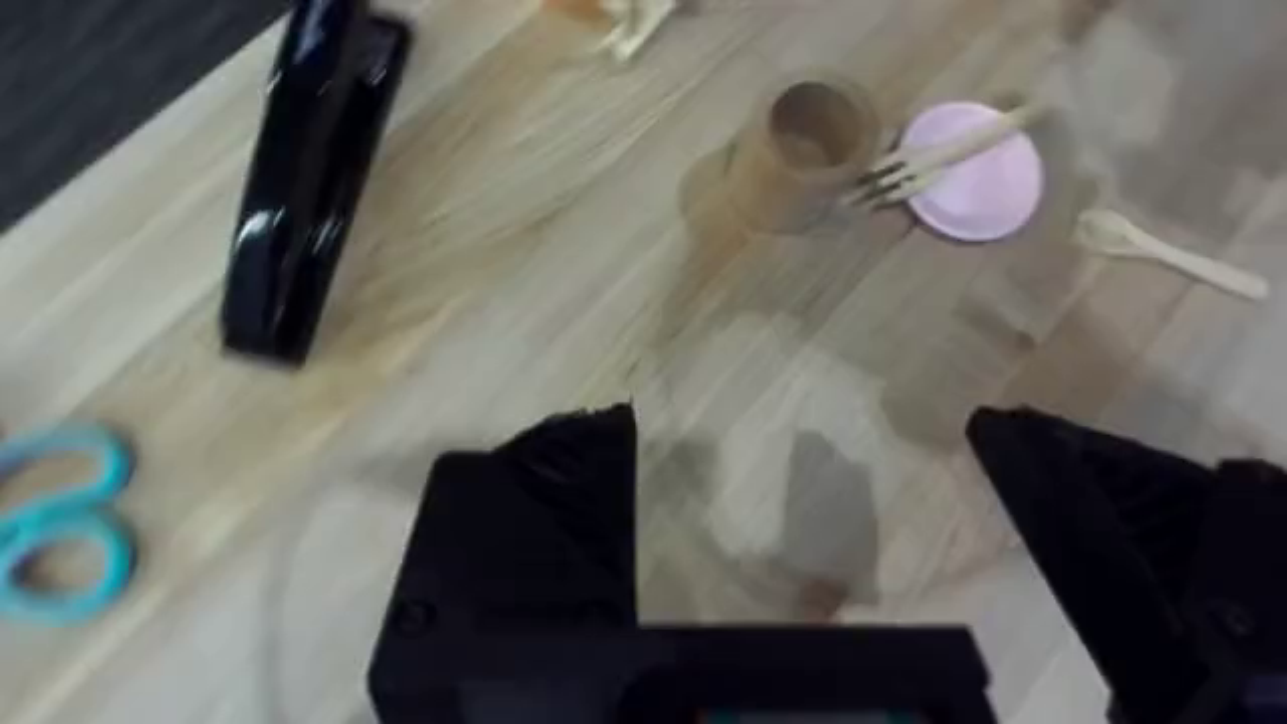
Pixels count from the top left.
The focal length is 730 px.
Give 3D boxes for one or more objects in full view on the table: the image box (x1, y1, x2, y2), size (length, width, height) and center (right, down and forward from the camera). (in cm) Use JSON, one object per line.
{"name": "brown paper cup", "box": [724, 70, 881, 233], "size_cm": [6.3, 5.6, 5.9], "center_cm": [7.5, -9.8, 36.2]}

